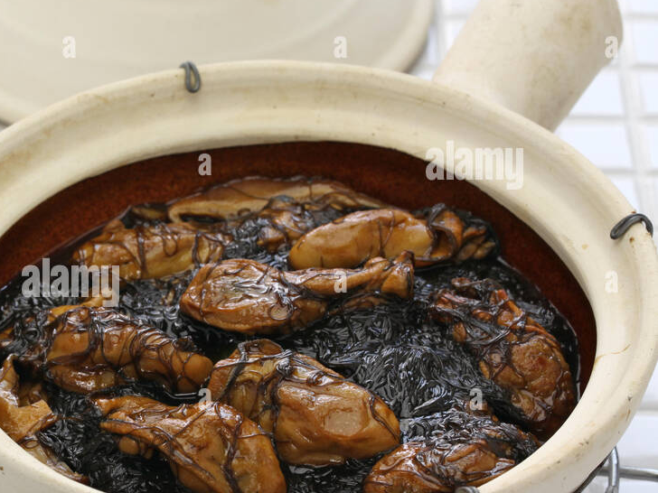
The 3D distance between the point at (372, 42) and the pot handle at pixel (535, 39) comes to 0.136 meters.
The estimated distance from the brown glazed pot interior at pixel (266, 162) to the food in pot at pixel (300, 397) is 0.096 meters.
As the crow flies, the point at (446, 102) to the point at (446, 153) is 0.014 meters.
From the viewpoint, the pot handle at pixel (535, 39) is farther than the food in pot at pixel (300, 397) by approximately 0.085 meters.
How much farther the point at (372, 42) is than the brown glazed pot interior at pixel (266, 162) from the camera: 0.145 meters.
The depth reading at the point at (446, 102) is 0.512 meters.
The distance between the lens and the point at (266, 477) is 0.452 meters.
